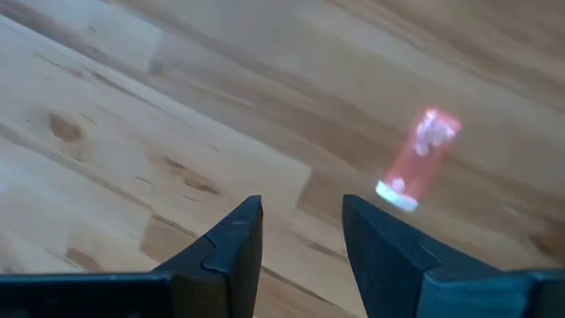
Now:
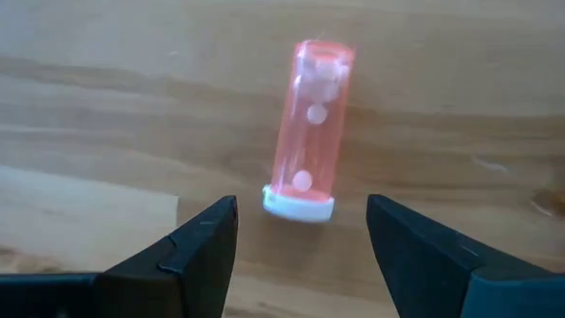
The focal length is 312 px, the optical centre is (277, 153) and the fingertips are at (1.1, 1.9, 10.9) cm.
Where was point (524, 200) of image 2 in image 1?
[521, 235]
